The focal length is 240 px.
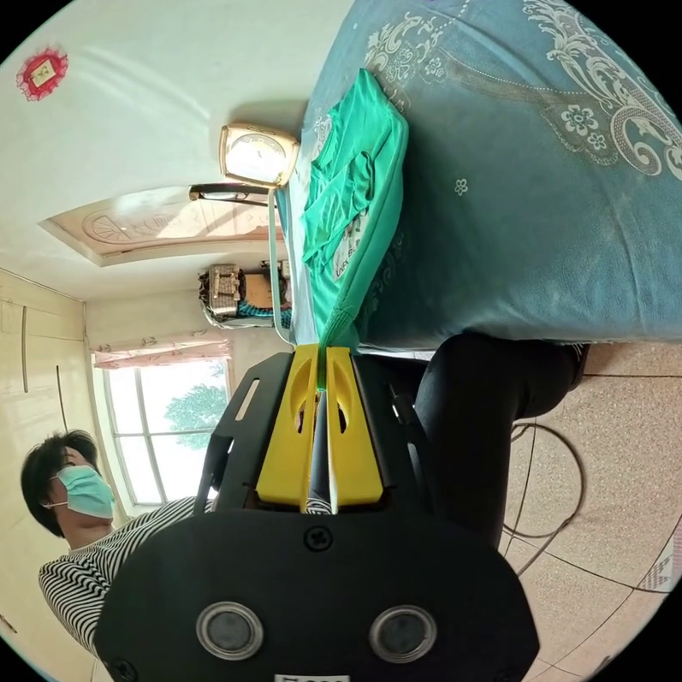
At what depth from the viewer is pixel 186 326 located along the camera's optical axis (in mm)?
2701

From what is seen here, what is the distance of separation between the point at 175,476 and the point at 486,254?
4222 millimetres

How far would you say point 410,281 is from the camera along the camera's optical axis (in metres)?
0.37

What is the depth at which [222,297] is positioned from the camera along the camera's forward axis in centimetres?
221.7

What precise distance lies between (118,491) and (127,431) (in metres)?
1.00

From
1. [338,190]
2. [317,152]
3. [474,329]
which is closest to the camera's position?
[474,329]

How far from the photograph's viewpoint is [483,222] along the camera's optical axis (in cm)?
22.9

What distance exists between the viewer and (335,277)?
25.91 inches

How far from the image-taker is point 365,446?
7.1 cm

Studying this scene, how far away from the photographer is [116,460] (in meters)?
2.31

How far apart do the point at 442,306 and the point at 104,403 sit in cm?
422.0

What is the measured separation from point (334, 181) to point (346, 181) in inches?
4.76

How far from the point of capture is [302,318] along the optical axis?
100.3 centimetres

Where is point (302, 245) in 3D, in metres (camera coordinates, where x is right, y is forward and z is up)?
(-0.150, 0.930, 0.392)

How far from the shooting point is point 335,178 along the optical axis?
55.2 cm

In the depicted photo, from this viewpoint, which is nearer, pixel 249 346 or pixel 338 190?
pixel 338 190

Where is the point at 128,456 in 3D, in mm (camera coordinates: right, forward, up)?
(-3214, 2457, -1747)

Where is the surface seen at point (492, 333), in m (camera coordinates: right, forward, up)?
(0.193, 0.275, 0.012)

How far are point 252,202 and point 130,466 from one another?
4050 mm

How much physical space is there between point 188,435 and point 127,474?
1.41 meters

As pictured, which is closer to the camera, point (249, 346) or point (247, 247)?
point (247, 247)

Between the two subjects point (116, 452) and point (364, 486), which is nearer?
point (364, 486)

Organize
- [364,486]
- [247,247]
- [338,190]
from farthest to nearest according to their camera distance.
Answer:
[247,247] > [338,190] > [364,486]
